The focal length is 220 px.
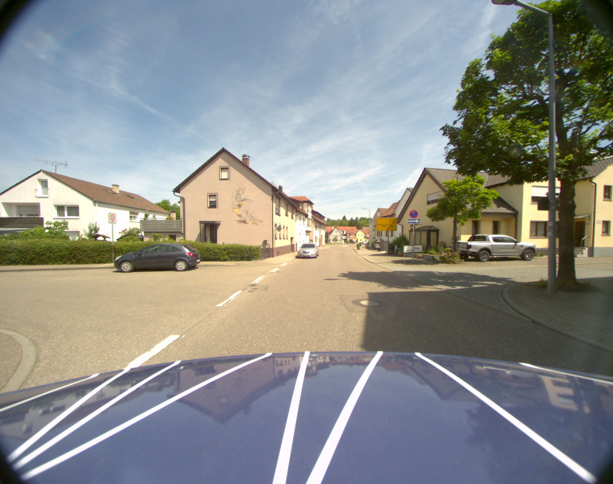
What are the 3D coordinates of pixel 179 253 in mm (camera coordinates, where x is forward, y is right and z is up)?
(11165, -6646, -492)

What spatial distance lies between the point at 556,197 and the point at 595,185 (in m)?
17.0

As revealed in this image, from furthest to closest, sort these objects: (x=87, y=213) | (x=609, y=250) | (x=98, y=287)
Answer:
(x=87, y=213)
(x=609, y=250)
(x=98, y=287)

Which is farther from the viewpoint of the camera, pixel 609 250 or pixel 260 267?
pixel 609 250

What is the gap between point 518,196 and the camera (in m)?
17.1

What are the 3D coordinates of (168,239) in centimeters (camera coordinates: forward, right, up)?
(1625, -1053, 34)

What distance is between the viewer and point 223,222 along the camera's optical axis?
19.2 meters

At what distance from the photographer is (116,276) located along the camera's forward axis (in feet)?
34.1

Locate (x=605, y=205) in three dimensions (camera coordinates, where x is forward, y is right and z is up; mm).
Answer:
(16570, 22944, 2997)

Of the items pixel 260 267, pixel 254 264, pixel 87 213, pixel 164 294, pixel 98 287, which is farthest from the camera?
pixel 87 213

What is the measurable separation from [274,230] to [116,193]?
77.8 ft

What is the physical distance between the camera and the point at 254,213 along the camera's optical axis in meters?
18.9

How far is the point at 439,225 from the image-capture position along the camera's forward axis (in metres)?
19.3

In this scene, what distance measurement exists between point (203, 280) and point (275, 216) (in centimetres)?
1156

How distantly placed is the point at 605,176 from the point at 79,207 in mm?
46345

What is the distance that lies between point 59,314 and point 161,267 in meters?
5.97

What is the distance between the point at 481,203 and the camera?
12.5 m

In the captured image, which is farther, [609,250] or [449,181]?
[609,250]

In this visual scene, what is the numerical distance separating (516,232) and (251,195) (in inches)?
863

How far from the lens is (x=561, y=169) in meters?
6.23

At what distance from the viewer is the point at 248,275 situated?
34.8ft

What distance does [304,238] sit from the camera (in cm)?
3962

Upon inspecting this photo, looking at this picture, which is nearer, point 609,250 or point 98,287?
point 98,287
